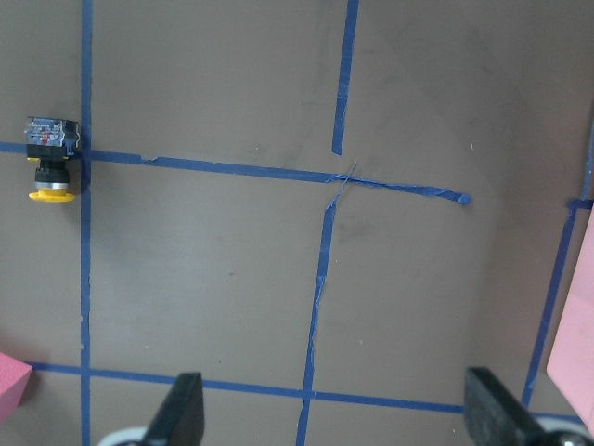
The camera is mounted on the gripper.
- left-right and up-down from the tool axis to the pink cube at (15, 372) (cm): left: 31 and down: 13
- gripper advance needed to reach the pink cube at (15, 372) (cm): 28
